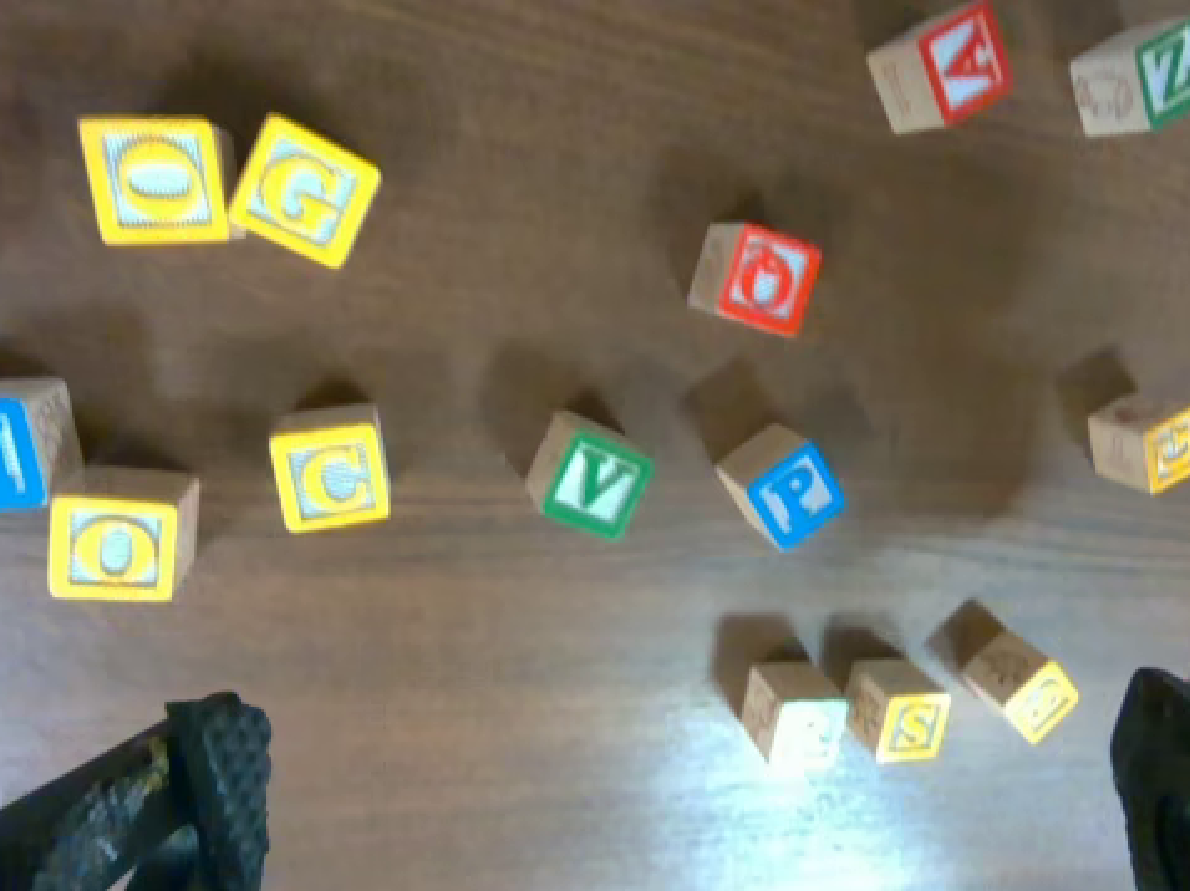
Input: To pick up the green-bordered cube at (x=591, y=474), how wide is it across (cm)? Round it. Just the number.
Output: 4
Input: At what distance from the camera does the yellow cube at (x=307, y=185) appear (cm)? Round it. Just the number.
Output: 22
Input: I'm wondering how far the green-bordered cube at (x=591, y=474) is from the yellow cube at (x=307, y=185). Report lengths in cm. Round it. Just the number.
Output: 12
